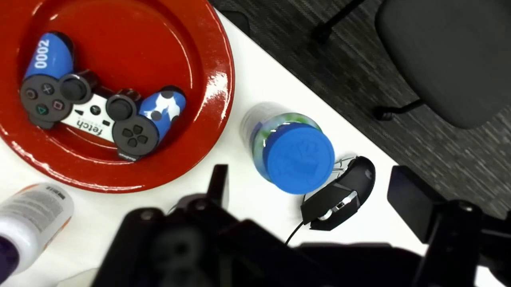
Q: To find the game controller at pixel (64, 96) in a copy of this photo flipped top-to-bottom, should you look on the left or right?
A. right
B. left
A: B.
Q: If the blue lid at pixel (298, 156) were knocked directly away from the game controller, would it slide toward the right or left edge of the picture?
A. left
B. right
A: B.
Q: If a horizontal line sweeps down the photo from its top edge, which would it touch first, the game controller or the blue lid?
A. the game controller
B. the blue lid
A: A.
Q: To reach the plate at pixel (151, 43) from the image centre, should the gripper move towards or away from the image's right edge?
A. away from
B. towards
A: A.
